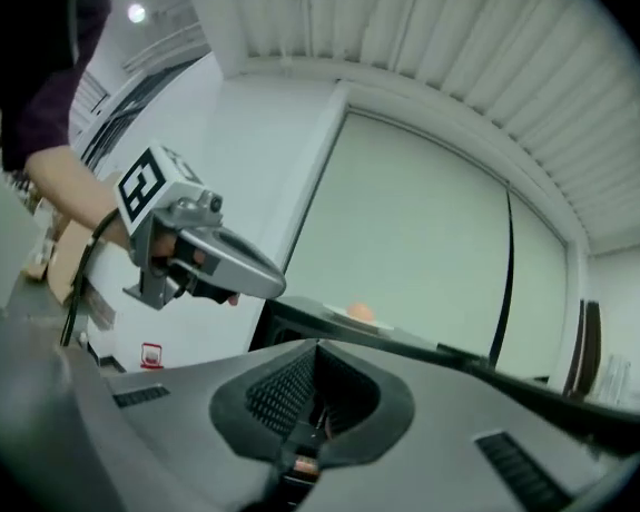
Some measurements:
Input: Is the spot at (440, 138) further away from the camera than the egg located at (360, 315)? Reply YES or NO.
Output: YES
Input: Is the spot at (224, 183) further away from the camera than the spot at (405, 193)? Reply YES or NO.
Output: NO
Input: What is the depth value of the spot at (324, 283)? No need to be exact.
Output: 96 cm
